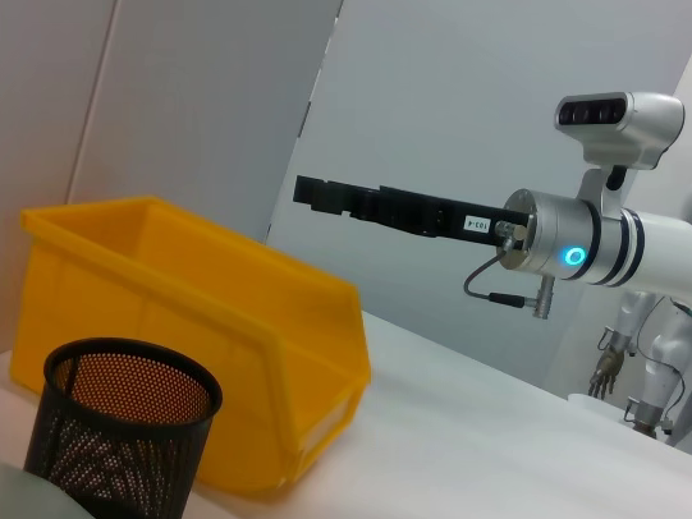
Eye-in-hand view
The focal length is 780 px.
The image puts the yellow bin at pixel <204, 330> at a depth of 46.0 centimetres.
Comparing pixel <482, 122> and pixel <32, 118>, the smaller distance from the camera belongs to pixel <32, 118>.
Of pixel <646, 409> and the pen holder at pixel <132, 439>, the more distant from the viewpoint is pixel <646, 409>.
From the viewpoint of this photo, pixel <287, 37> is 79.2 centimetres away.
